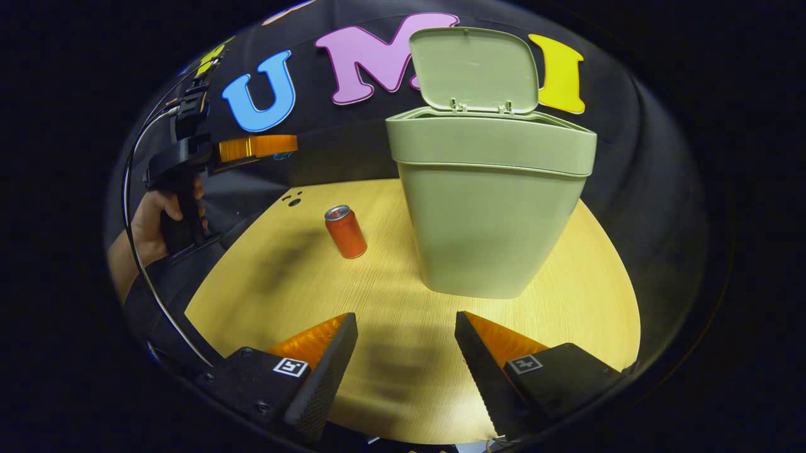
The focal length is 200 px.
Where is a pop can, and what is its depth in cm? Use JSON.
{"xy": [345, 231], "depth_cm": 37.1}
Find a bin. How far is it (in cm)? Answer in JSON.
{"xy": [492, 207], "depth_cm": 16.4}
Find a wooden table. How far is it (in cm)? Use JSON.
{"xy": [302, 277], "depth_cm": 39.2}
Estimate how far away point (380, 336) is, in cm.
26.6
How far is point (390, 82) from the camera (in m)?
0.350
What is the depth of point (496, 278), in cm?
23.5
